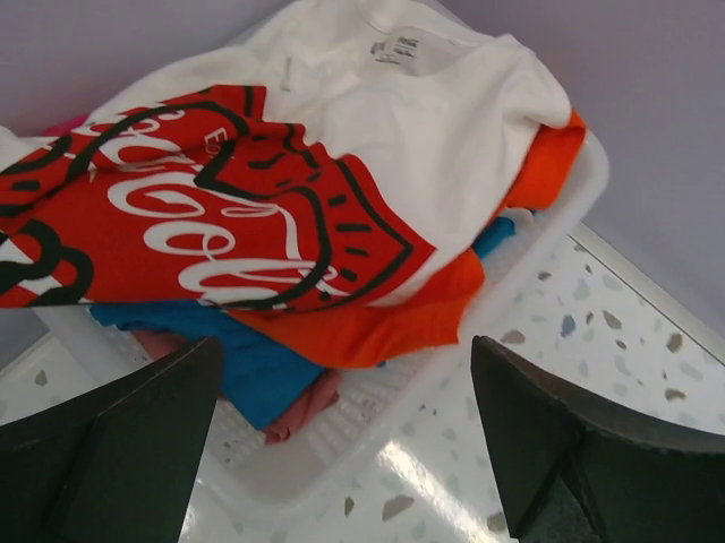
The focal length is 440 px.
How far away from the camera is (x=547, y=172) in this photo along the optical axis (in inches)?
12.22

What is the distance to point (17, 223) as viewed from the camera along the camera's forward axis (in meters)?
0.194

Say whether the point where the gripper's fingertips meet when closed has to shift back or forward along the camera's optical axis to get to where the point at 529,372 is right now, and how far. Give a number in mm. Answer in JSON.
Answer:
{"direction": "back", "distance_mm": 40}

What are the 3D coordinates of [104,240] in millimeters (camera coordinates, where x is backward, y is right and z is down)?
(-197, -119, -16)

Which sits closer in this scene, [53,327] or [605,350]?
[53,327]

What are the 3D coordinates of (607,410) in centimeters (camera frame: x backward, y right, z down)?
(-8.6, 4.7, 2.6)

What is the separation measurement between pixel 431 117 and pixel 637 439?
271mm

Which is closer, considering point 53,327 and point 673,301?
point 53,327

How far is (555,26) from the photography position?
1.031ft

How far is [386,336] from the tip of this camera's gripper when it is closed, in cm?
12.9

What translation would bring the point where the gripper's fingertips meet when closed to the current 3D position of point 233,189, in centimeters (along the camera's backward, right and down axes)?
(-8.6, -6.4, -7.0)

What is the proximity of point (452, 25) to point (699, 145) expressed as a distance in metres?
0.193

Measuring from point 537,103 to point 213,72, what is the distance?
0.701ft

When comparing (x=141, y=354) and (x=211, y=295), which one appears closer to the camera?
(x=211, y=295)

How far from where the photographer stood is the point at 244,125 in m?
0.253

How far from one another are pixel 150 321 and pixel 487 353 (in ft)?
0.661

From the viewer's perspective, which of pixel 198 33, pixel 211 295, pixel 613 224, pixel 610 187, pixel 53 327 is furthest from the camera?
pixel 613 224

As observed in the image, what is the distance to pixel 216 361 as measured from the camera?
0.143m

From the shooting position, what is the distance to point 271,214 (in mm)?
232

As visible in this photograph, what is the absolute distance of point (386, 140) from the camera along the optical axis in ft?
0.958

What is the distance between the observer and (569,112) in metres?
0.290

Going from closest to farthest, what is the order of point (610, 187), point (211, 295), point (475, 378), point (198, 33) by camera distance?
point (475, 378), point (211, 295), point (198, 33), point (610, 187)

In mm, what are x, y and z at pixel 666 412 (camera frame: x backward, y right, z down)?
(-375, 255, 118)

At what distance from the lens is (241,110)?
10.50 inches

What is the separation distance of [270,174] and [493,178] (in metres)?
0.144

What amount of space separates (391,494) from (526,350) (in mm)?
163

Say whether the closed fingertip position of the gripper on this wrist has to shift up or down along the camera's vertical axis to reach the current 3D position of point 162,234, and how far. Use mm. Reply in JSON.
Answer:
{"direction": "up", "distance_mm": 43}
